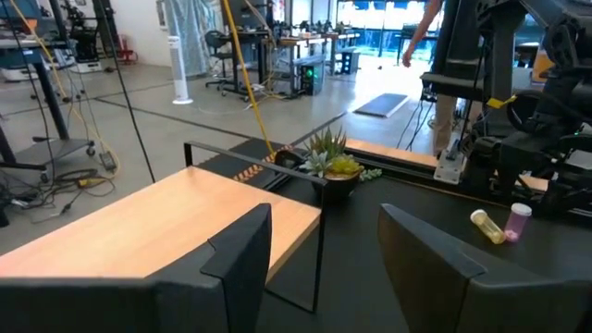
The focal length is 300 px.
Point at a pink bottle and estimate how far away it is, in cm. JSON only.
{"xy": [521, 213], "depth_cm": 47.3}
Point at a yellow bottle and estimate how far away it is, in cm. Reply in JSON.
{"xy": [482, 221], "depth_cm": 51.7}
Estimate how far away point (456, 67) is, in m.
1.071
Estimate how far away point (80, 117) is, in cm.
329.2
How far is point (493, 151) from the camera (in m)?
0.536
